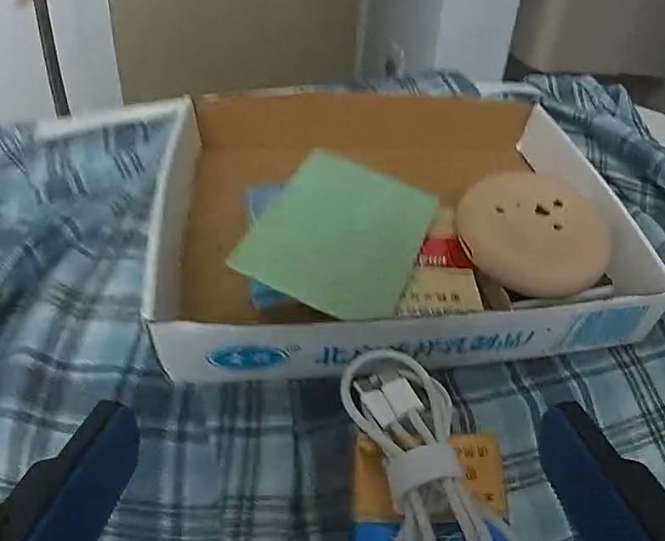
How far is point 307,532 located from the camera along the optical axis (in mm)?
172

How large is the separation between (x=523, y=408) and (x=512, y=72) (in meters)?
1.652

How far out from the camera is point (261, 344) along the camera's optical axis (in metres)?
0.194

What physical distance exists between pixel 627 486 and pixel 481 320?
13.3 cm

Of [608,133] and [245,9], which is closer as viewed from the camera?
[608,133]

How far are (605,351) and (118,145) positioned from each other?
331 mm

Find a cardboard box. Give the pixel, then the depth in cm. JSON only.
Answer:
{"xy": [417, 340], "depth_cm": 20.5}

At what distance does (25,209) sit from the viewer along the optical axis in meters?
0.284

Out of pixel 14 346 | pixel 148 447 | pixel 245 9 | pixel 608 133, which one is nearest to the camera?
pixel 148 447

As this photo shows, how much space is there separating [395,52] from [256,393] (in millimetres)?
1466

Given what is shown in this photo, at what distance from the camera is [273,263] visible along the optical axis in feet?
0.708

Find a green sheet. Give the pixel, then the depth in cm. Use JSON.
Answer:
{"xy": [336, 234], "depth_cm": 23.3}

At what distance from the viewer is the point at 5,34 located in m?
1.208

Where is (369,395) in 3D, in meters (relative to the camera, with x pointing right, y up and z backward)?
(0.013, -0.045, -0.184)

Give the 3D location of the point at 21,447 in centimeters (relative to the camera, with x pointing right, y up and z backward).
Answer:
(-12.9, -7.4, -18.0)

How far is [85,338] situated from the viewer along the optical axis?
8.93 inches

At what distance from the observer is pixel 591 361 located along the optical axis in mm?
232

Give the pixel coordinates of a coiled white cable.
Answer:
(429, 515)

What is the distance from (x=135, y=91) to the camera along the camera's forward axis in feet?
3.326

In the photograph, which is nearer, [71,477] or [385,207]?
[71,477]

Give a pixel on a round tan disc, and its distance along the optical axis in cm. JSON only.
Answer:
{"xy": [536, 238], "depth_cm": 23.7}
